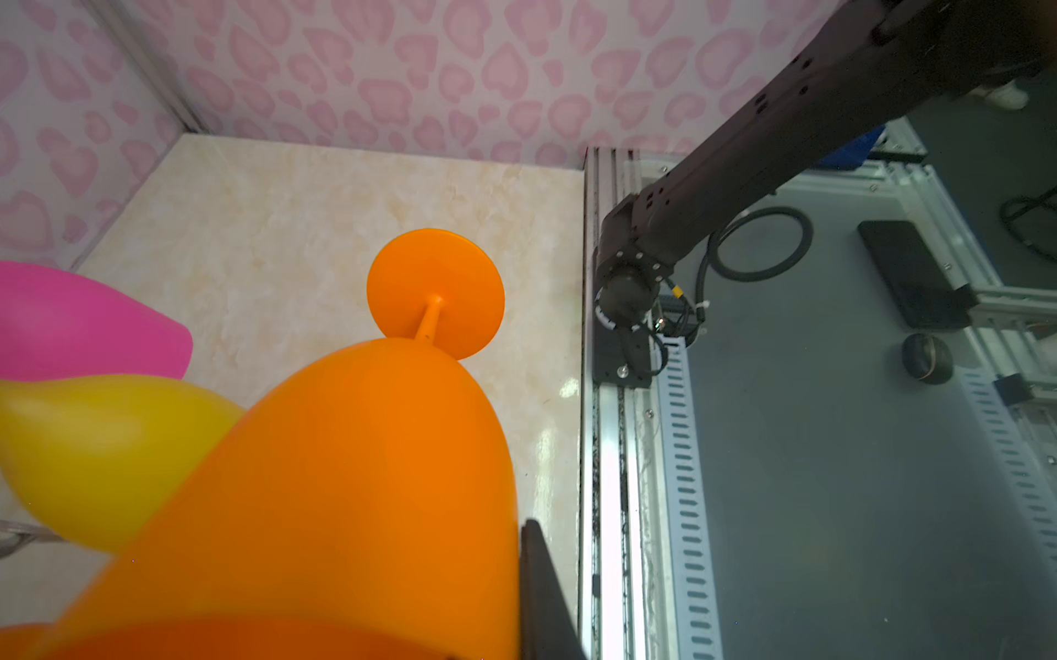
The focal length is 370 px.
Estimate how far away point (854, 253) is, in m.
0.546
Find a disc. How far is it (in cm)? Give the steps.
Pixel: (427, 264)
Endpoints: (370, 269), (503, 311)
Apparent size = √((503 - 370)² + (311 - 269)²) = 139 px
Physical size ≈ 5.9 cm
Depth = focal length × physical size / apparent size = 370 × 5.9 / 139 = 15.7 cm
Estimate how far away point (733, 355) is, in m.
0.471
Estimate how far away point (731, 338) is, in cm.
48.1
